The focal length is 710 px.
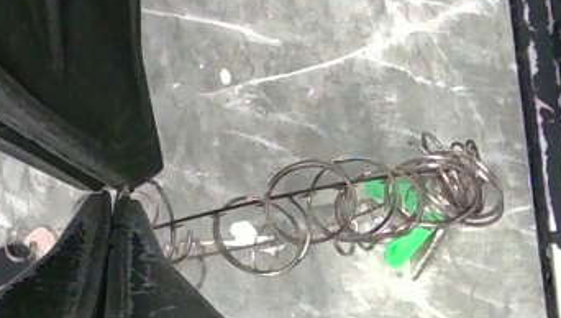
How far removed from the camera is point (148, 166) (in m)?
0.152

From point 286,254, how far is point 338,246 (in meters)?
0.026

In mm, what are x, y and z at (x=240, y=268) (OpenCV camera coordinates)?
(-21, 53, 353)

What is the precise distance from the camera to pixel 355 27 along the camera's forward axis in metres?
0.344

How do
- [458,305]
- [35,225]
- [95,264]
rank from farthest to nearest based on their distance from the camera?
[35,225]
[458,305]
[95,264]

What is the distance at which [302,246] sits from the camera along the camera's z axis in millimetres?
343

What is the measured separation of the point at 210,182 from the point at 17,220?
129 mm

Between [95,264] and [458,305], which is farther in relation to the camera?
[458,305]

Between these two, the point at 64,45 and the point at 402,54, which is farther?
the point at 402,54

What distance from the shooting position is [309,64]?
1.150 ft

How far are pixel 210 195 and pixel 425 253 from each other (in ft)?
0.348

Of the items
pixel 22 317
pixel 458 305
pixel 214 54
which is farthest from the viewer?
pixel 214 54

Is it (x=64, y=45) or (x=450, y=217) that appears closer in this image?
(x=64, y=45)

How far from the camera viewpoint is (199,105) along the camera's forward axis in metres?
0.368

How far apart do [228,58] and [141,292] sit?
0.928 feet

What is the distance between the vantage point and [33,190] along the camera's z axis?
401 millimetres

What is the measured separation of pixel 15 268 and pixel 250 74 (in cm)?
17.6

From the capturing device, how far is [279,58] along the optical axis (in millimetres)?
356

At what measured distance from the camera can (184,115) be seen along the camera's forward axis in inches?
14.60

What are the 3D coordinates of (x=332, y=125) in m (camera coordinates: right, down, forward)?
(0.023, -0.016, 0.344)

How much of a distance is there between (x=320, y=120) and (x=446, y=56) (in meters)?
0.062

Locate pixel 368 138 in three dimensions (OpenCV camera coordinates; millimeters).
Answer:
(38, -10, 338)

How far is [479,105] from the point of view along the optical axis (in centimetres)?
32.3
